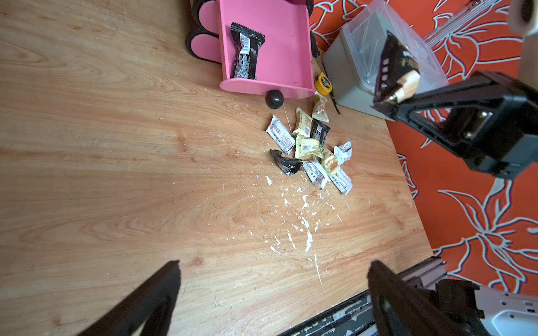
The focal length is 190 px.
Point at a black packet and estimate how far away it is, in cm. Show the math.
Location: (249, 40)
Edge pixels: (244, 77), (247, 27)
Apparent span = √((247 - 244)² + (77 - 27)²) = 50 px
Physical span ≈ 8.0 cm
Distance from the camera = focal length · physical span / apparent span = 190 · 8.0 / 50 = 30.4 cm
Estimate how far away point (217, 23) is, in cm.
30.9
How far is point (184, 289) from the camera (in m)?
0.238
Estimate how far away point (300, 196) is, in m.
0.396
